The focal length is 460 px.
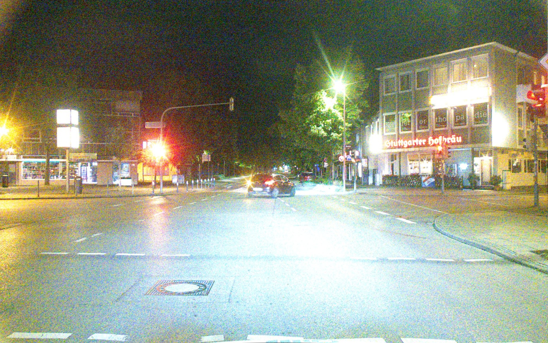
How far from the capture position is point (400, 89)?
130ft

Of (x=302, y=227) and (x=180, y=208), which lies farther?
(x=180, y=208)

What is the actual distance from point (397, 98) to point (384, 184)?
715 cm

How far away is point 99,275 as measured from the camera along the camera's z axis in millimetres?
6765

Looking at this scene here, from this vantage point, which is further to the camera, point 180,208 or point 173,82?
point 173,82

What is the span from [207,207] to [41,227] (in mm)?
7372

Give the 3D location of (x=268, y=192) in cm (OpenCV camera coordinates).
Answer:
(-57, 133, 2721)

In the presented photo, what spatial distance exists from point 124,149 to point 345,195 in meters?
17.2

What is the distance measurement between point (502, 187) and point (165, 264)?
112 ft

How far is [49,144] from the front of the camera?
145 ft

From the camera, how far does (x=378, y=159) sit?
1921 inches

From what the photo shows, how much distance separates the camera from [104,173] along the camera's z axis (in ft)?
171

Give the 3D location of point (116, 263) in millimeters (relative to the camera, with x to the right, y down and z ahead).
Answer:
(-2653, 1488, 7558)

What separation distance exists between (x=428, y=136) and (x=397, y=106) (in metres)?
3.89

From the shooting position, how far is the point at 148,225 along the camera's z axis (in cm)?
1264

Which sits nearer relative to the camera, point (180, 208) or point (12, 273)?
point (12, 273)

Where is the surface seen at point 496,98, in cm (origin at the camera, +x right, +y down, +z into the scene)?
(1589, -485, 3358)

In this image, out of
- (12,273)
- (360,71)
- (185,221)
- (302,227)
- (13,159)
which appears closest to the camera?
(12,273)

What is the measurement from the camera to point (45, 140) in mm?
43747

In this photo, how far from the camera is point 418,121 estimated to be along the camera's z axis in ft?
135

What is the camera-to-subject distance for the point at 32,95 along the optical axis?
4901cm

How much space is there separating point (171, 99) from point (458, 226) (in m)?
51.4

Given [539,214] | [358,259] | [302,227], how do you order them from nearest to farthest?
[358,259] → [302,227] → [539,214]
